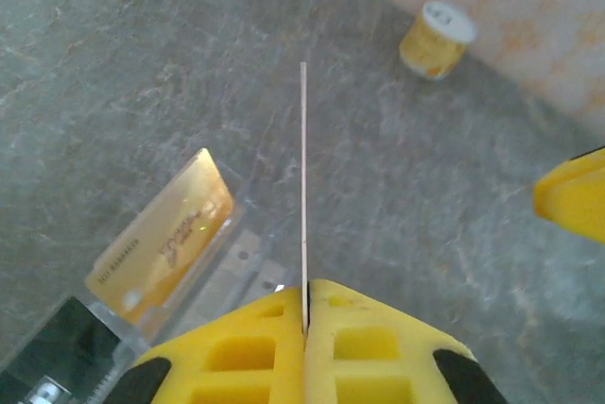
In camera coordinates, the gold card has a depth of 0.203m.
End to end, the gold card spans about 0.088m.
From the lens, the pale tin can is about 0.486m away.
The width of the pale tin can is 0.071m.
